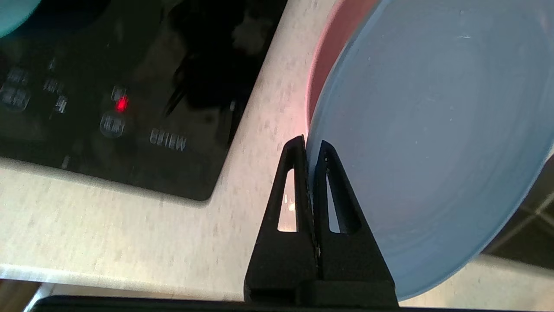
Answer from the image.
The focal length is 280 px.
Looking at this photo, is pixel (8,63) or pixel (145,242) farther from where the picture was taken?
pixel (145,242)
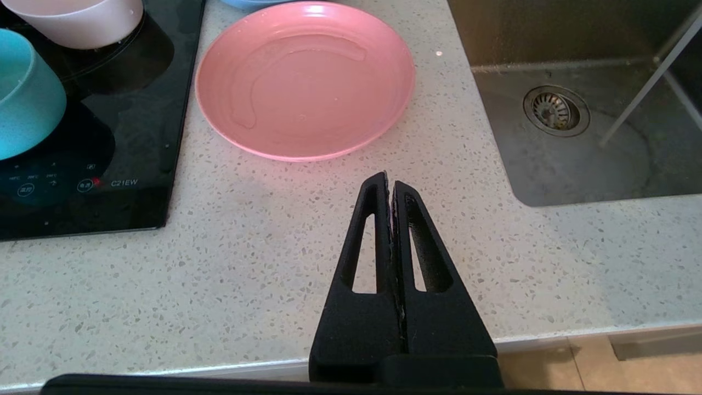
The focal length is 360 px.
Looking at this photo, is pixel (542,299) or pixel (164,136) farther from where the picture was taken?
pixel (164,136)
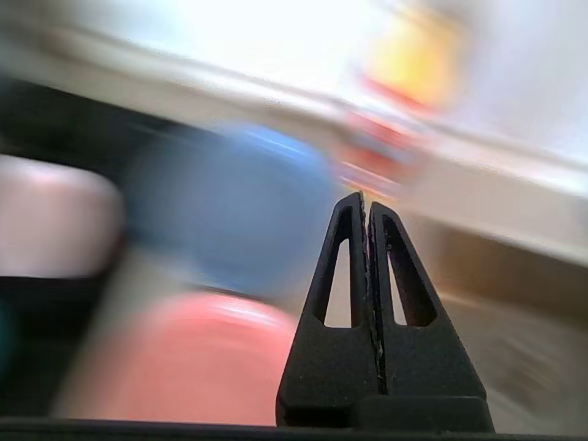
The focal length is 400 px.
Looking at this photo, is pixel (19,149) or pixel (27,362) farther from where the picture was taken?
pixel (19,149)
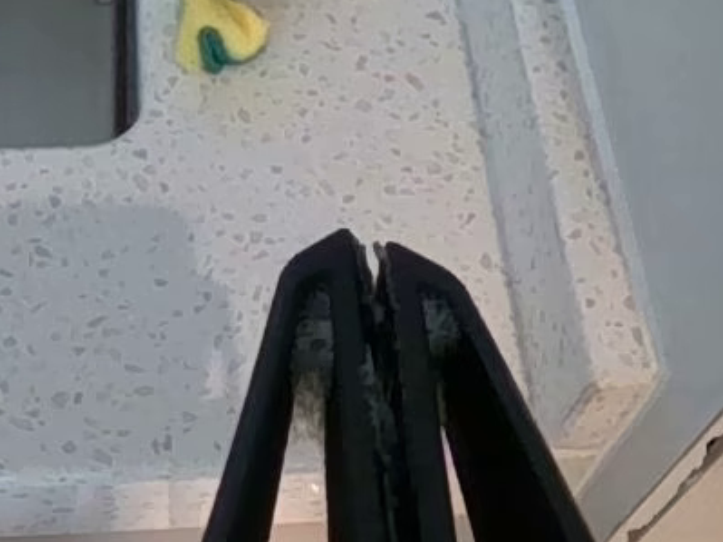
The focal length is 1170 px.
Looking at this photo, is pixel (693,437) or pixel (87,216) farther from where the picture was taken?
pixel (87,216)
